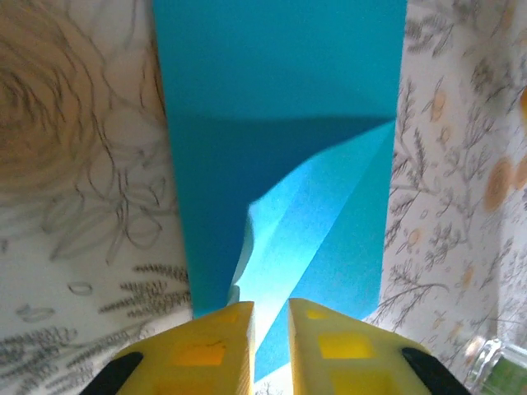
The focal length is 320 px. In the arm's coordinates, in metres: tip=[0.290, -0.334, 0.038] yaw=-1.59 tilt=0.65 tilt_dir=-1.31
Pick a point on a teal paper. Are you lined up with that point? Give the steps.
Teal paper: at (273, 81)
Where the gripper would land if lowered straight down: (236, 285)
Offset right in the image ~ 0.015 m
Offset up in the image ~ 0.065 m
Image right, in the arm's axes = (cos(yaw), sin(yaw)) = (cos(-1.59), sin(-1.59)) = (-0.019, -1.000)
Image up, in the arm's axes = (-sin(yaw), cos(yaw)) = (1.000, -0.019)
Move = offset right * image right + offset up * image up = 0.015 * (-0.019, -1.000) + 0.065 * (1.000, -0.019) = (0.065, -0.016) m
New position = tip + move = (0.290, -0.334) + (0.065, -0.016) = (0.355, -0.350) m
Distance to move = sqrt(0.065**2 + (-0.016)**2) = 0.067 m
Lined up (within 0.02 m)? 0.067 >= 0.02, so no
